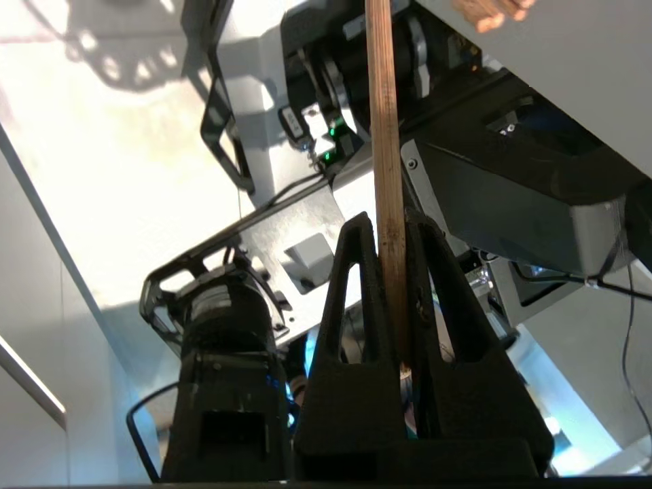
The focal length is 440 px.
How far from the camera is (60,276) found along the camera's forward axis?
889mm

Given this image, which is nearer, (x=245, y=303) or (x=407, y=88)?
(x=245, y=303)

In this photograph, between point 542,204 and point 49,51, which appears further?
point 49,51

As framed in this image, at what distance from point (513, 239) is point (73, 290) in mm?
939

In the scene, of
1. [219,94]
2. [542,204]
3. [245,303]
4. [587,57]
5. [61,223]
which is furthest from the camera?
[61,223]

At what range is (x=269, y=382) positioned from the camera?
362mm

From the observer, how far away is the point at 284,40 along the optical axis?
560 mm

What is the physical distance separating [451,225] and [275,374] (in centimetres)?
22.8

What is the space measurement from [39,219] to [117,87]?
30.0 centimetres

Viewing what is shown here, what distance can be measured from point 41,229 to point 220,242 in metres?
0.58

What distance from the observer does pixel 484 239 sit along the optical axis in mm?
391

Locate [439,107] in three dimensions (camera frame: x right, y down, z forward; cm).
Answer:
(11.7, -14.2, 45.1)

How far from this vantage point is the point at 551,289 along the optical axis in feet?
1.72

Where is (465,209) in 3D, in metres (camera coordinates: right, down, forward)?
(0.127, -0.032, 0.394)

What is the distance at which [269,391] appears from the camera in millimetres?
357

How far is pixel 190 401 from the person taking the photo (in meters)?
0.34

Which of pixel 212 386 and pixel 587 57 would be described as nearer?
pixel 587 57

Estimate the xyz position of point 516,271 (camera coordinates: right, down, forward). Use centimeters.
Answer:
(22.5, 3.2, 50.7)

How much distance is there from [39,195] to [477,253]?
801 millimetres

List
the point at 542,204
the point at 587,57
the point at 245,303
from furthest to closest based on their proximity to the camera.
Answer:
1. the point at 245,303
2. the point at 542,204
3. the point at 587,57

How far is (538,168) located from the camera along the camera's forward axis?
0.967 feet

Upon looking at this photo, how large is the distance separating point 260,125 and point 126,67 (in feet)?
1.02

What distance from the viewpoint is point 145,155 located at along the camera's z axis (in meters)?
0.88
